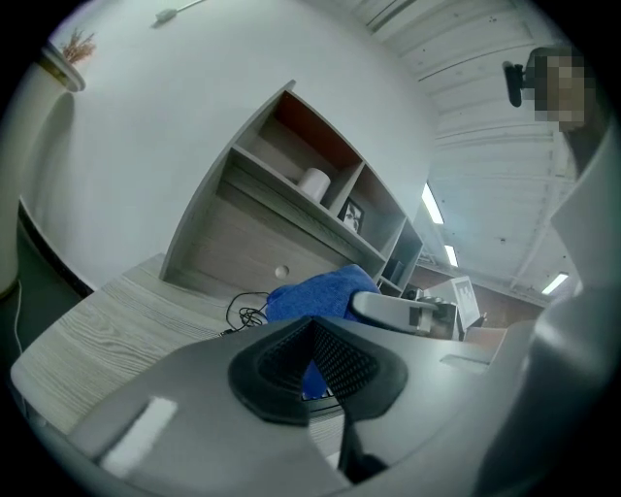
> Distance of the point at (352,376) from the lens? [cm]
6.3
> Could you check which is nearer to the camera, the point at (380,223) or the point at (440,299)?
point at (440,299)
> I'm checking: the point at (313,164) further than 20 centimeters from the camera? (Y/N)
Y
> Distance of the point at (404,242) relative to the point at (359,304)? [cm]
79.8
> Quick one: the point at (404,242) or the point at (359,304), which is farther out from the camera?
point at (404,242)
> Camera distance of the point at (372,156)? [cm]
63.0
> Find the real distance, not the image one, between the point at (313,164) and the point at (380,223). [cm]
40.5
